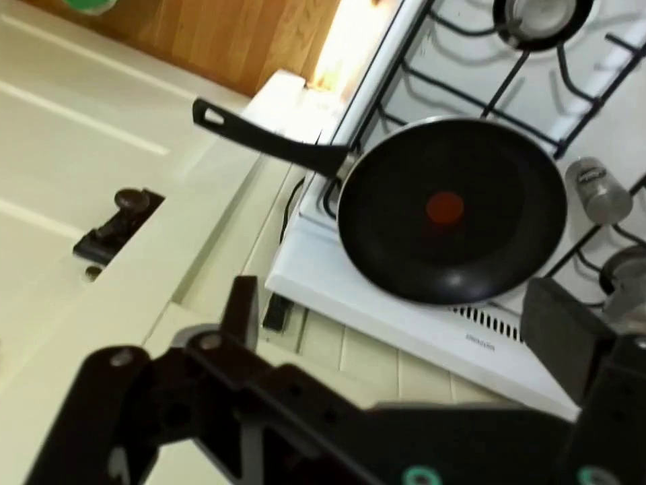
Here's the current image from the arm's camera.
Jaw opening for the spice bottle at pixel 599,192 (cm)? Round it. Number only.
5
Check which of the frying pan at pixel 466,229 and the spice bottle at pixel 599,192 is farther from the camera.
frying pan
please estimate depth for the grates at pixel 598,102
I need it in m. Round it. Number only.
0.57
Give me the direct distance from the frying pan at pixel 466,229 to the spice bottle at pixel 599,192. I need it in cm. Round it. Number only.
15
